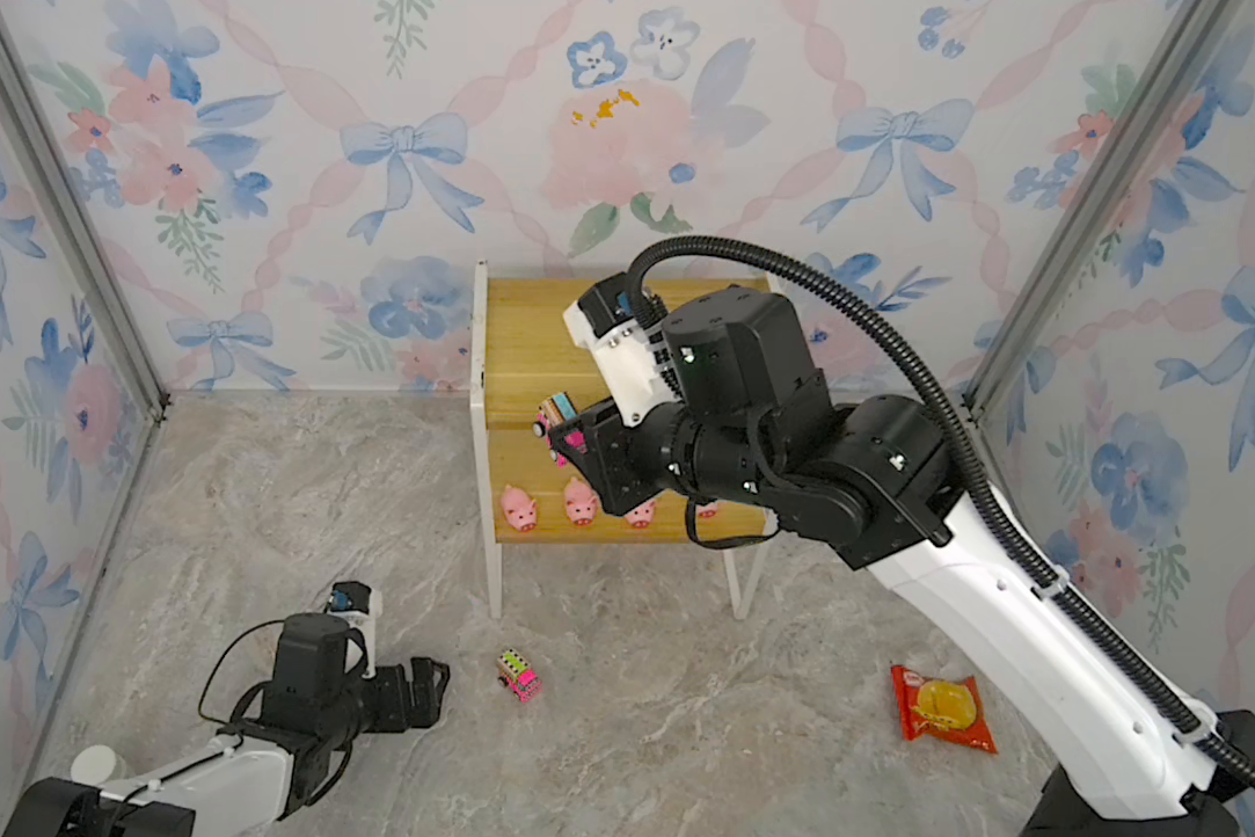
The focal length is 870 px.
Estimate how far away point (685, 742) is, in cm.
91.3
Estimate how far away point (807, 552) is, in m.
1.064
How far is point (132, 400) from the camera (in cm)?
122.4
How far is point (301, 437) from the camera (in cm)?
118.2
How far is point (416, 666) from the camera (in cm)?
84.4
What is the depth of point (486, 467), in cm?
78.6
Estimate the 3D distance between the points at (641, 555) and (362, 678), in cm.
40.1
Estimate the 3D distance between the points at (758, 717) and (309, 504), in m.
0.598
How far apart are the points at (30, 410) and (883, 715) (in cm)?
99.8
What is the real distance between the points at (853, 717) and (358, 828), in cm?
53.3
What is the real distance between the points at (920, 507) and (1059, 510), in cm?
81.9
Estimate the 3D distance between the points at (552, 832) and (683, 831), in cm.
13.0
